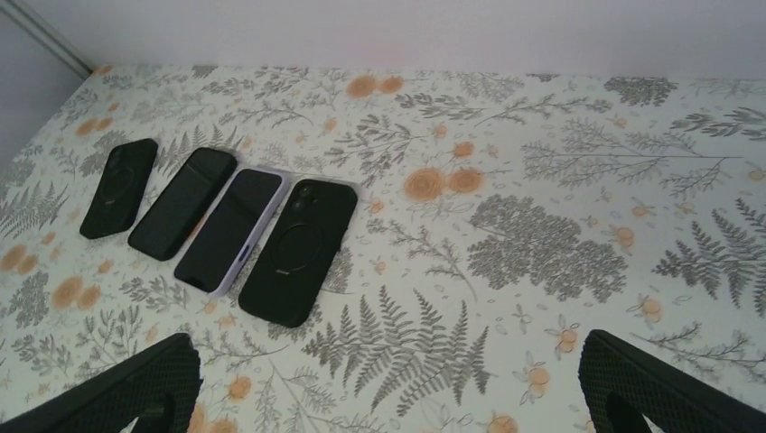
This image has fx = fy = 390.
The physical length of the black-cased phone seen at [283, 284] comes to roughly 5.9 inches.
Between the phone case seen at [113, 211] and the black-cased phone seen at [283, 284], the one that lies farther from the camera is the phone case.
